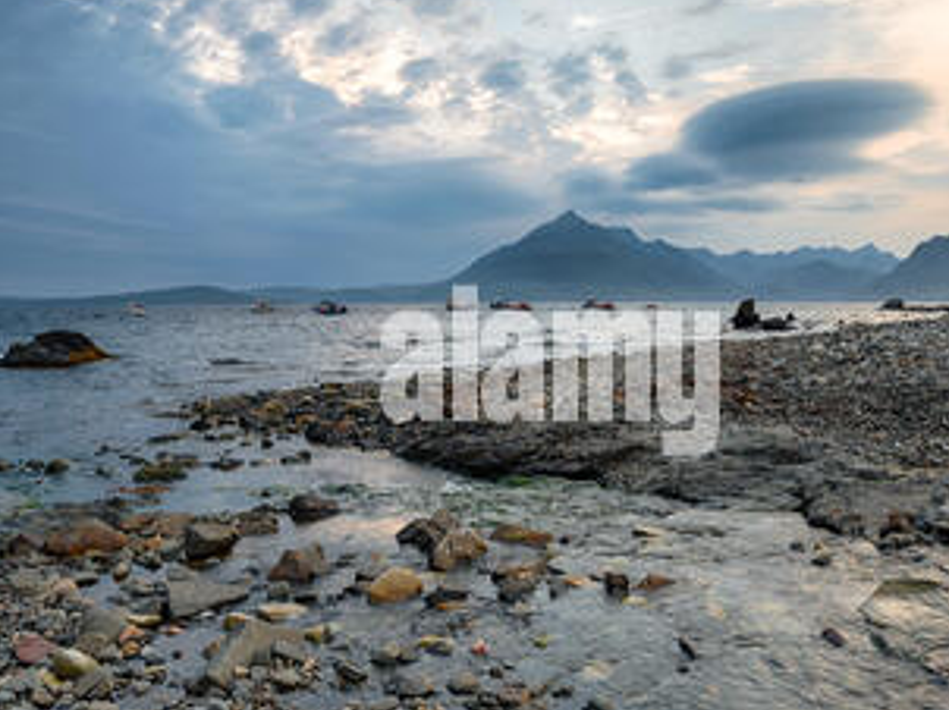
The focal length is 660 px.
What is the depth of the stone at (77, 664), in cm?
548.0
